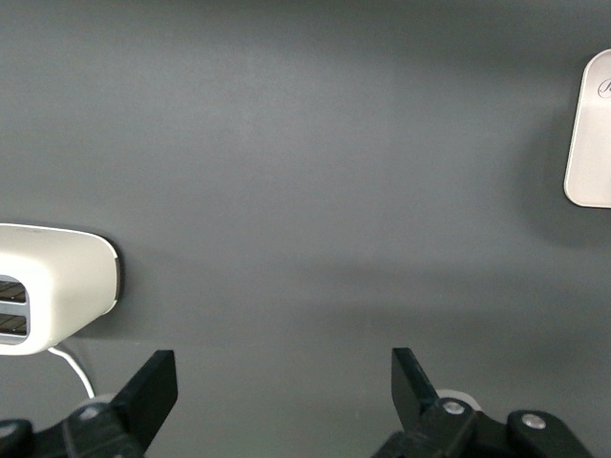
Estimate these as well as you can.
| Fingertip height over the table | 0.41 meters |
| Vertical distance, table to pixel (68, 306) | 0.13 meters |
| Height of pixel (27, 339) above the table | 0.16 meters |
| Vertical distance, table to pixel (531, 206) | 0.00 meters |
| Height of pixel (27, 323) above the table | 0.16 meters |
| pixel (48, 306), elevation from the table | 0.15 meters |
